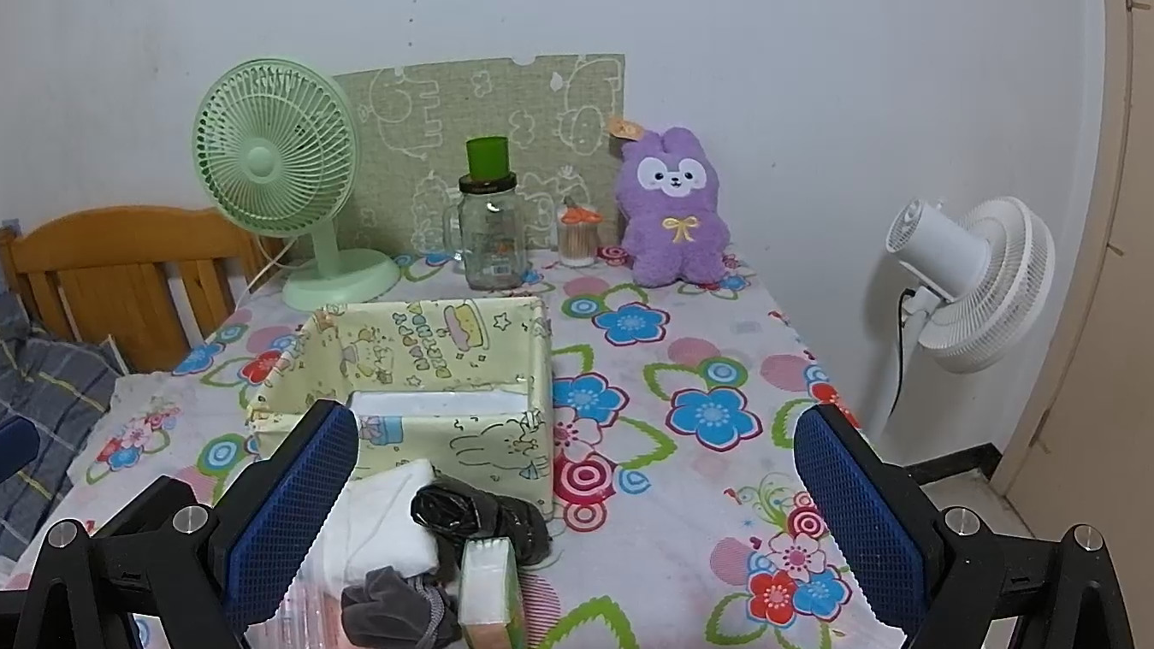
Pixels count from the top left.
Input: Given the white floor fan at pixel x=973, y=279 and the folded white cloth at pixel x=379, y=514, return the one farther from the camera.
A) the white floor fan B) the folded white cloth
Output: A
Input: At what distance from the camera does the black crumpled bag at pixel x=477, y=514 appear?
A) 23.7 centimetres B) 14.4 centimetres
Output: A
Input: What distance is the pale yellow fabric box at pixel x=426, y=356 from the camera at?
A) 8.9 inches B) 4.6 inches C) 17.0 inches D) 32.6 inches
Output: C
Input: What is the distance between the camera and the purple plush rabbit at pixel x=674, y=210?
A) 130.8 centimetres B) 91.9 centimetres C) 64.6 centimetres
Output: C
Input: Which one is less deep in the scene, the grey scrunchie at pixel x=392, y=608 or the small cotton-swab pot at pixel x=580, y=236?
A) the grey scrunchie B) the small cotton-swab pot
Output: A
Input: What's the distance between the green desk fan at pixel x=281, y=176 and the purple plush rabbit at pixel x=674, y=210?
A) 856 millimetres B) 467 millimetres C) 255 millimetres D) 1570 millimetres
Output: B
